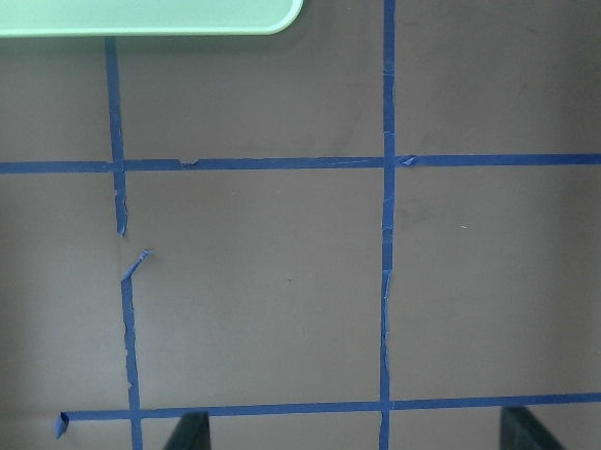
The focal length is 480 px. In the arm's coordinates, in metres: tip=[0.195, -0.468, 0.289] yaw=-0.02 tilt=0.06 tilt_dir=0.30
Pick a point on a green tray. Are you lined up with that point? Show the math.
Green tray: at (9, 17)
Spot straight below the gripper: (315, 282)
Gap right in the picture: about -0.253 m
Gap up in the picture: about 0.237 m
Picture right, in the arm's axes = (cos(yaw), sin(yaw)) = (cos(-0.02), sin(-0.02)) = (1.000, -0.020)
Picture up, in the arm's axes = (-sin(yaw), cos(yaw)) = (0.020, 1.000)
Move = gap right * picture right + gap up * picture up = -0.253 * (1.000, -0.020) + 0.237 * (0.020, 1.000) = (-0.248, 0.242) m
New position = tip + move = (0.195, -0.468) + (-0.248, 0.242) = (-0.053, -0.226) m
Length of the move = sqrt((-0.248)^2 + 0.242^2) = 0.347 m
Lined up (within 0.02 m)? 0.347 >= 0.02, so no
